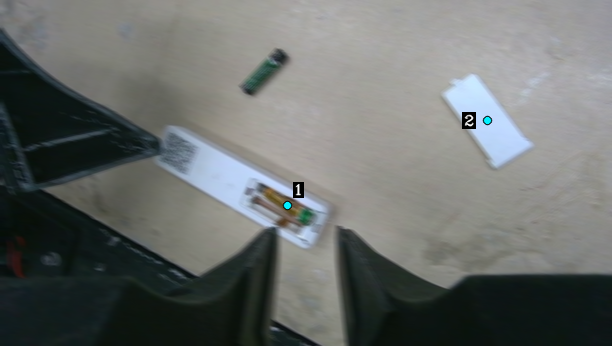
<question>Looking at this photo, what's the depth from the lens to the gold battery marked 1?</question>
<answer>22.6 centimetres.</answer>
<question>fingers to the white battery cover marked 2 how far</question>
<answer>14.5 centimetres.</answer>
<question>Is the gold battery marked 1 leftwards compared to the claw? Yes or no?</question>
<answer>Yes.</answer>
